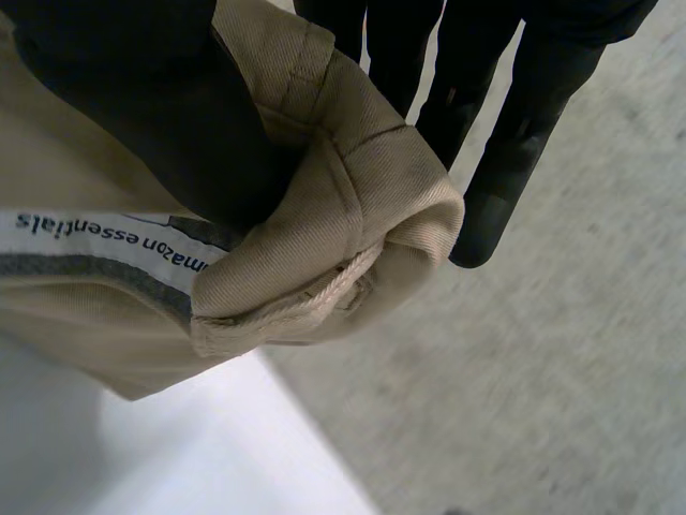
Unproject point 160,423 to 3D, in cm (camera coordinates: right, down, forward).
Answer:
(-13.3, 12.6, 31.3)

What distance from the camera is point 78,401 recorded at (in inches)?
10.35

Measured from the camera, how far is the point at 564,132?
528 millimetres

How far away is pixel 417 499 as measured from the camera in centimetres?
55.8

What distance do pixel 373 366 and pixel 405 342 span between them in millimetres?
53

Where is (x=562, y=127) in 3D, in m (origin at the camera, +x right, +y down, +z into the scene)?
(0.281, -0.160, 0.528)

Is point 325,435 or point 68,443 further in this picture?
point 325,435

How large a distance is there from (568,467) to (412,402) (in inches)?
8.46

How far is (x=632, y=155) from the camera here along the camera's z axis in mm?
521

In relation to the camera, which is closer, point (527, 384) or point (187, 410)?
point (187, 410)

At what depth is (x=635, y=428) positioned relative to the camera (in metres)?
0.530

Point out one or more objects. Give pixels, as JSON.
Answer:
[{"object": "bunched waistband", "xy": [322, 236]}]

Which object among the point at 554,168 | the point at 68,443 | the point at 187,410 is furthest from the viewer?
the point at 554,168

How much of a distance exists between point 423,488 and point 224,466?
32.6cm

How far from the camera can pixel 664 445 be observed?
1.729 feet

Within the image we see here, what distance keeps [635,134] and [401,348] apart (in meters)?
0.397

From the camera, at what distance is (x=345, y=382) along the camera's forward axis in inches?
22.17

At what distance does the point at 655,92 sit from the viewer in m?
0.517
